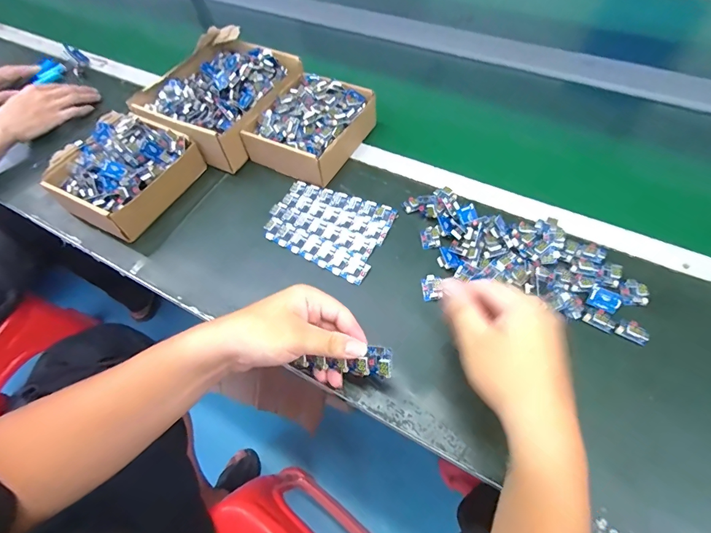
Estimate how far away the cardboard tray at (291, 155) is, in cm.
56.5
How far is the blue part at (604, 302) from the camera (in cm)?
41.5
